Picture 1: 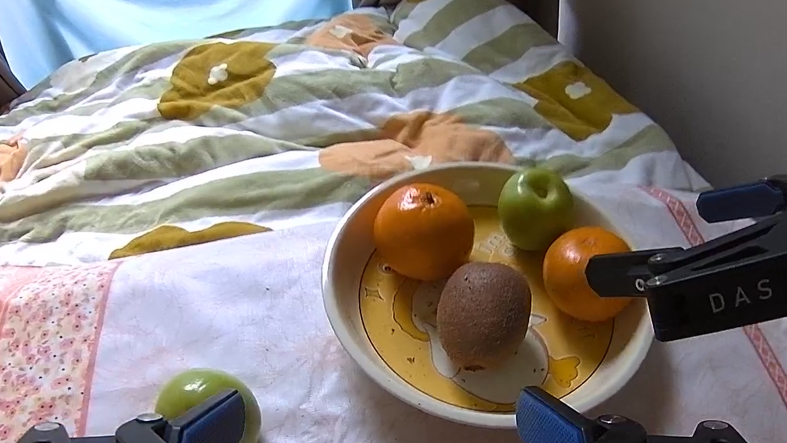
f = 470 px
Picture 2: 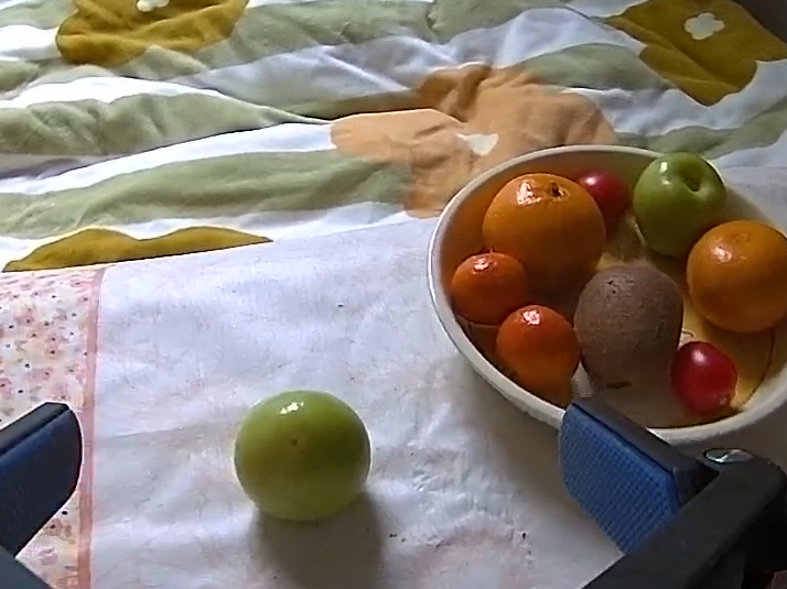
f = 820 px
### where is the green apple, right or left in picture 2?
right

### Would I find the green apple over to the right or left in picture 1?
right

